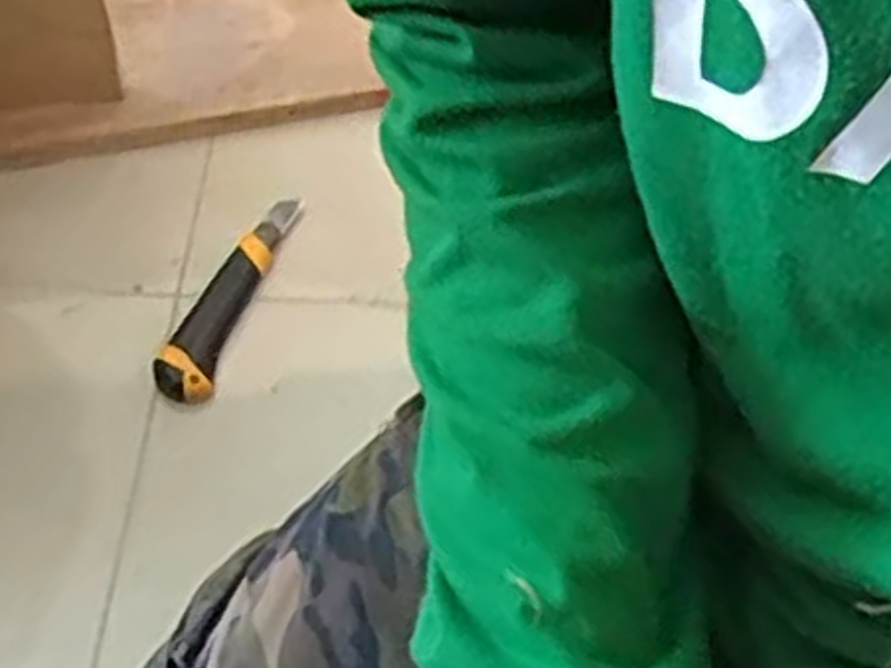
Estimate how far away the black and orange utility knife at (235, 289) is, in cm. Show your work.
Edges: (281, 200), (179, 404)
Actual size across the view: about 15.5 cm
Size in pixels = sqrt((281 - 179)^2 + (404 - 200)^2) = 228 px
Focal length: about 1210 px
Depth = focal length * actual size / size in pixels = 1210 * 15.5 / 228 = 82.3 cm
